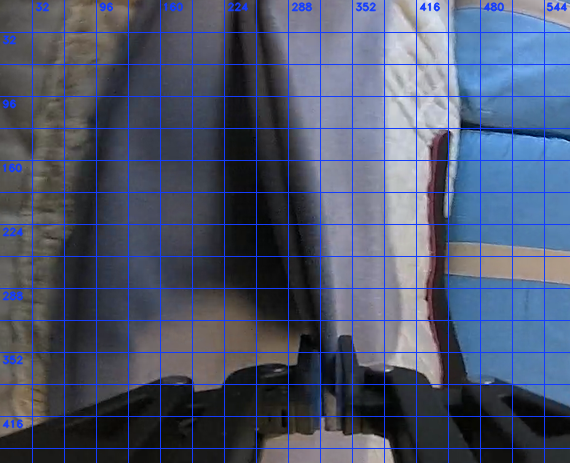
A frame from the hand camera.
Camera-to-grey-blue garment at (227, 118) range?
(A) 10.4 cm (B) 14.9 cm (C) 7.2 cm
B
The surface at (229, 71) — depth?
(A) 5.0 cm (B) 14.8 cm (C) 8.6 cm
B
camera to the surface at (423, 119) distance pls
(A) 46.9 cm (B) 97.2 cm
A
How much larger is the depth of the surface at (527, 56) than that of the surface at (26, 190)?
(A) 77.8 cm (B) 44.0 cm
B
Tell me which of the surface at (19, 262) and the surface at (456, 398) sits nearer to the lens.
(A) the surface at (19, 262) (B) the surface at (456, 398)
B
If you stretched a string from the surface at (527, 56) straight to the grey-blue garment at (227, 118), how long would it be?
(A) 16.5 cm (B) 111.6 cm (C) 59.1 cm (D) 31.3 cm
C
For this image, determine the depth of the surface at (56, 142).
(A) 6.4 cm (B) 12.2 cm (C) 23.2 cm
B
